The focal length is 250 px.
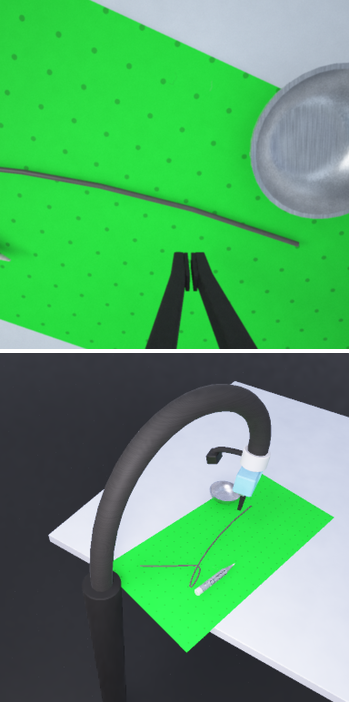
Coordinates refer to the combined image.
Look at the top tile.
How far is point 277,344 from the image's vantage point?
0.239 metres

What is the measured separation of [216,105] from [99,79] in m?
0.085

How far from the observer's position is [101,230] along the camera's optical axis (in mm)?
210

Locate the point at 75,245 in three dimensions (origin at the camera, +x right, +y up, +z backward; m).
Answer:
(-0.086, -0.062, -0.216)

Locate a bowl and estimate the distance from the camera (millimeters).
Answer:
[310,144], 178 millimeters

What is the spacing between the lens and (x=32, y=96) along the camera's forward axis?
18.1 centimetres

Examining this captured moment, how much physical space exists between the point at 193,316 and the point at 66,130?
0.200 metres

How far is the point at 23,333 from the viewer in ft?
0.817

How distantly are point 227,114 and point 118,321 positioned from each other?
0.215 m

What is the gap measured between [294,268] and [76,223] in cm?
19.0

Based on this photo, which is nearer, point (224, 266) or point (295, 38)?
point (295, 38)

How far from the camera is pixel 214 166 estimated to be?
0.623ft

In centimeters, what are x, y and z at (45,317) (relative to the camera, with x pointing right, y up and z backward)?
(-12.5, -14.0, -24.1)

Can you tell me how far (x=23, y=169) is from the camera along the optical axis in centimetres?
19.4

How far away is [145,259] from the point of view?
21.7 centimetres

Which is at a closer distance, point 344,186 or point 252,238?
point 344,186

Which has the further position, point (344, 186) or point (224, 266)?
point (224, 266)

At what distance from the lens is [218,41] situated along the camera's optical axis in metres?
0.166
